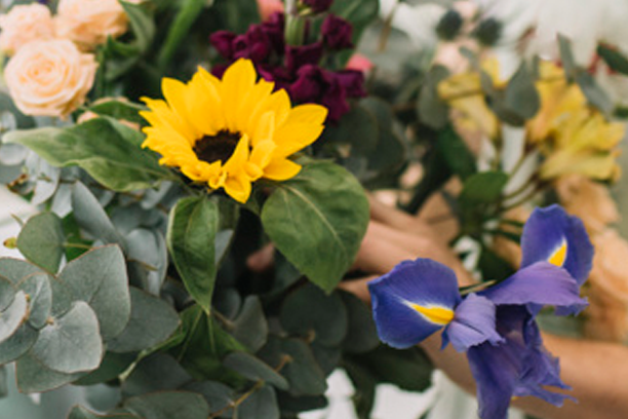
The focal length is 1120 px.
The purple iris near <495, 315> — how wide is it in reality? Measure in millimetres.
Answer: The purple iris near <495, 315>: about 104 millimeters.
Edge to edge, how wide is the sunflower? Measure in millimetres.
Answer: 88 millimeters
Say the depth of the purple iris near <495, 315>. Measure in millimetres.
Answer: Roughly 546 millimeters.
